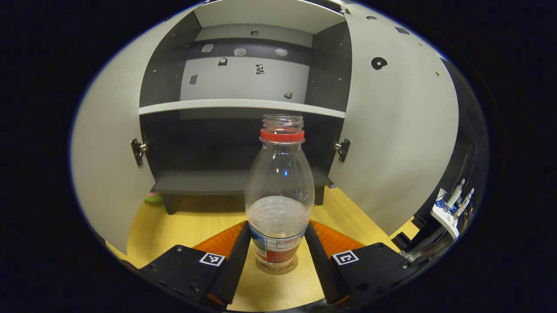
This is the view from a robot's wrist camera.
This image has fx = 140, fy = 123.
For the spot at pixel (388,181) versus the spot at pixel (269,161), the deeper object is the spot at pixel (388,181).
The spot at pixel (180,124) is at a depth of 398 millimeters.
The distance between the lens and the spot at pixel (182,229) is 248 millimeters.
The scene depth at the spot at pixel (336,161) is 326 millimeters.
The actual distance between the spot at pixel (336,161) and the spot at pixel (393,169) is close to 158 millimeters.
